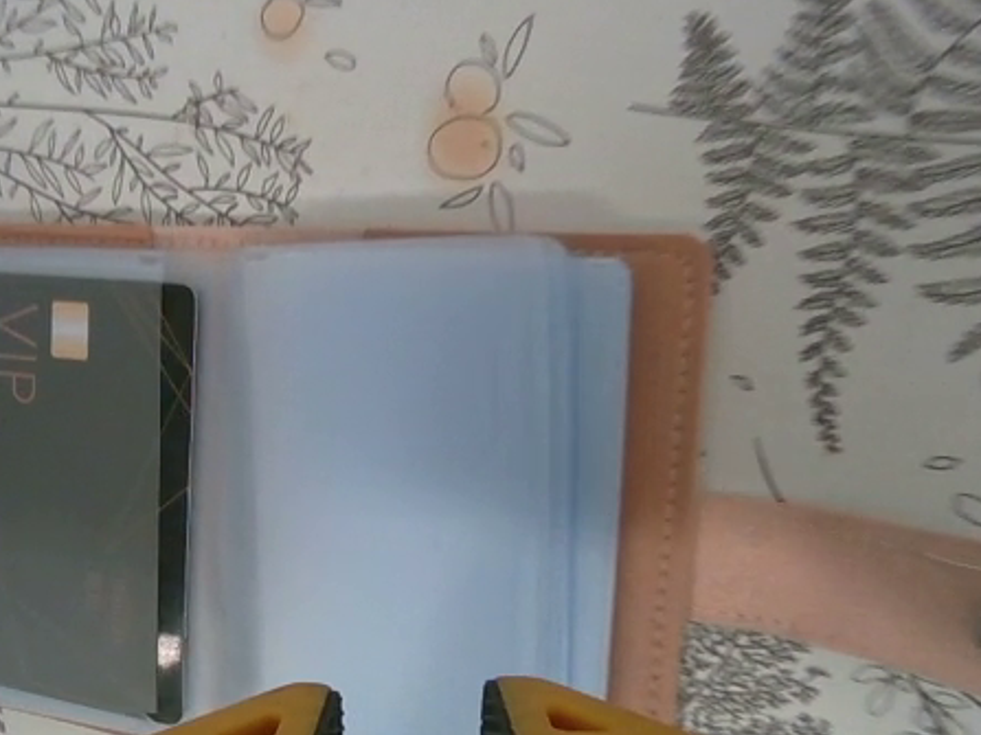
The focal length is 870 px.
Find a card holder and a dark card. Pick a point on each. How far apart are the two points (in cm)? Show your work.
Card holder: pixel (319, 477), depth ≈ 15.3 cm
Dark card: pixel (77, 501), depth ≈ 17.1 cm
Offset in the image plane ≈ 5.0 cm
Depth offset = 17.1 − 15.3 = 1.8 cm
Straight-line distance = √(offset in the image plane² + depth offset²) = √(5.0² + 1.8²) = 5.3 cm
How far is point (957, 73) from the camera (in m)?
0.12
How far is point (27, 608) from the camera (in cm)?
17.6
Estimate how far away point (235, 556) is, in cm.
16.0
